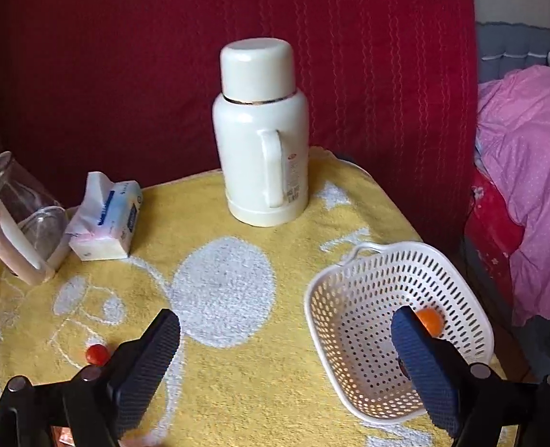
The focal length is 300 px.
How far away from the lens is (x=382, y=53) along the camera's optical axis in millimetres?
775

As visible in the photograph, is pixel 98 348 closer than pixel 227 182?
Yes

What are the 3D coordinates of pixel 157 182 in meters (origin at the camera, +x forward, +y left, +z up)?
(0.885, 0.375, 0.131)

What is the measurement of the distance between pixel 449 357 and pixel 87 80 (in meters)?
0.979

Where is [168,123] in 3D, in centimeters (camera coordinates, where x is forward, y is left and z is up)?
(79.7, 31.3, 29.5)

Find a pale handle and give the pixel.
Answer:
(6, 243)

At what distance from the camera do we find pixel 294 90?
327 mm

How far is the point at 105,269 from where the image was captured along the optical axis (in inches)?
15.11

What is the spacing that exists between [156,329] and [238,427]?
218 mm

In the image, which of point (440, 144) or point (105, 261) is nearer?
point (105, 261)

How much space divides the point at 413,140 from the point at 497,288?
700 mm

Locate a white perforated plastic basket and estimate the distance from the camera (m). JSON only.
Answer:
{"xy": [351, 312], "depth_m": 0.320}

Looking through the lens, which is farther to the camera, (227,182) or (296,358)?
(227,182)

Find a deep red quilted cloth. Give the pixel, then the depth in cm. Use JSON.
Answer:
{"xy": [230, 32], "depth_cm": 69.9}

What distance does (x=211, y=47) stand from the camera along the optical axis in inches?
28.01

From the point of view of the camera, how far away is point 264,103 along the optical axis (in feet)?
1.036

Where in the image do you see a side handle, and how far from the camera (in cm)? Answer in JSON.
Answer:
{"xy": [262, 134], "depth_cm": 31.6}

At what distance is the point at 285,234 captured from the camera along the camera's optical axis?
16.19 inches

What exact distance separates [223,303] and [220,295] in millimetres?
12

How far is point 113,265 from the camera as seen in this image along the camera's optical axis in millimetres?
387

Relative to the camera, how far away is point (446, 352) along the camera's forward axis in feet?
0.254
